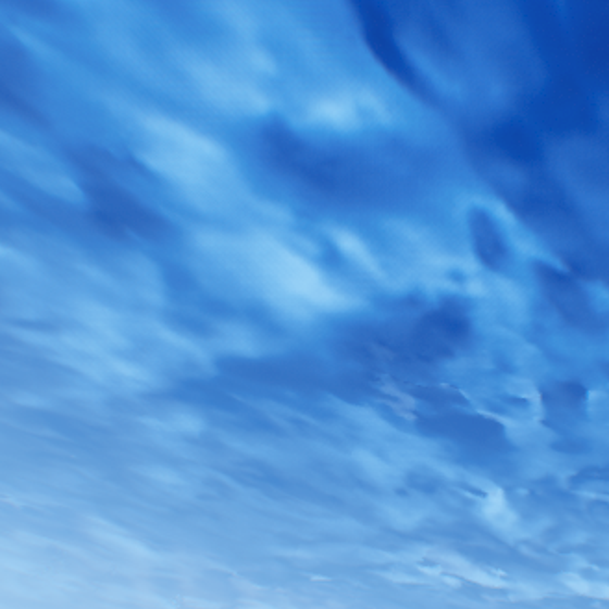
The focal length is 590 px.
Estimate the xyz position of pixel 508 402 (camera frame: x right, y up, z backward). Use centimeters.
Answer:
(425, -204, -1174)

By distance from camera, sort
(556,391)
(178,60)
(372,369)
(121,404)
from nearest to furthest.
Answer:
(178,60)
(556,391)
(372,369)
(121,404)

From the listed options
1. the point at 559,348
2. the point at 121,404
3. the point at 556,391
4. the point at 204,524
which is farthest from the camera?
the point at 204,524

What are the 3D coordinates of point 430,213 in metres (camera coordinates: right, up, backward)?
(1.93, 1.31, -9.10)

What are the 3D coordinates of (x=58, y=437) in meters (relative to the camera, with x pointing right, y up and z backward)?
(-7.28, -4.15, -18.63)

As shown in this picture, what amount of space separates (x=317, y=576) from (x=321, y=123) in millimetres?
19786

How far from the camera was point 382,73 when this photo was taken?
25.9 feet

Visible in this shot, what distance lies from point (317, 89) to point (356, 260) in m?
2.81

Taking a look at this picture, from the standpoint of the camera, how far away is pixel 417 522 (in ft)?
55.8

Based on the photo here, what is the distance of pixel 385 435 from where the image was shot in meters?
13.9

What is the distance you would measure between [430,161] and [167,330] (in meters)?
6.96

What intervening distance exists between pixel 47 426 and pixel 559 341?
14765 millimetres

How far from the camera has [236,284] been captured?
11.5 m

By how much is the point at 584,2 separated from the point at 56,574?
35.7 meters

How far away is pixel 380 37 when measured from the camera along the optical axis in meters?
7.63

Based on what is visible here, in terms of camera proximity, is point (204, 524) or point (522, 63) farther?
point (204, 524)

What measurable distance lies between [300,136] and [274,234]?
190cm

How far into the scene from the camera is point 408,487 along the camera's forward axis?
15521mm

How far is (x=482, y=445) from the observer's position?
43.0ft

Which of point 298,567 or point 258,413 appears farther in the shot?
point 298,567

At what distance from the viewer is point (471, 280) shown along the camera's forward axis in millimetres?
9758

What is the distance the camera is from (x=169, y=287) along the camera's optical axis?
39.6ft

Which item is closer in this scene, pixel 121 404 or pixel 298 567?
pixel 121 404
